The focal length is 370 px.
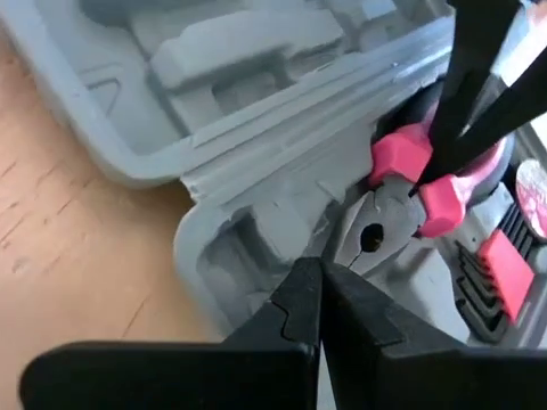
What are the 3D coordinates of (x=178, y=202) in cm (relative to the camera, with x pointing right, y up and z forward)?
(-3.2, 0.1, 12.3)

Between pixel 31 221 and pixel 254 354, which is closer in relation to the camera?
pixel 254 354

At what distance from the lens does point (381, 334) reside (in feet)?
0.199

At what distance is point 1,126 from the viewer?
0.354 feet

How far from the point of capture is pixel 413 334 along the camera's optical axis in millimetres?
60

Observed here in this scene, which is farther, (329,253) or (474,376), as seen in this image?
(329,253)

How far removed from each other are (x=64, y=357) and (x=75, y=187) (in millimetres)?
89

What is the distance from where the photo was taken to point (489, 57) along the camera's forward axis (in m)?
0.119

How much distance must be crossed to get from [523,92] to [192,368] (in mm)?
134

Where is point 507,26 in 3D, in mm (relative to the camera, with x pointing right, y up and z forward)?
(73, 56, 115)

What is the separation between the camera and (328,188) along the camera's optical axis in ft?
0.399

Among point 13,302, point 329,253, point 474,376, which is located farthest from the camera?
point 329,253

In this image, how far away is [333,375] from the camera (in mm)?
85

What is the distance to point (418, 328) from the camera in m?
0.063

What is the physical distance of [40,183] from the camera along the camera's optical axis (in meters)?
0.109

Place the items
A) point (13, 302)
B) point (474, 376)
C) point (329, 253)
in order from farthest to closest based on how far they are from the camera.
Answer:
1. point (329, 253)
2. point (13, 302)
3. point (474, 376)

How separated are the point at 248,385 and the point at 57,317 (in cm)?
8.9

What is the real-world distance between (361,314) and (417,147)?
84mm

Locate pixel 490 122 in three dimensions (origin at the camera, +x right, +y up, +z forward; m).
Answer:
(0.074, 0.028, 0.126)

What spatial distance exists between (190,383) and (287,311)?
3.5cm

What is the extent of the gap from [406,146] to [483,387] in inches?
4.23

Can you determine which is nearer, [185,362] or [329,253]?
[185,362]

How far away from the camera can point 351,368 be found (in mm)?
70
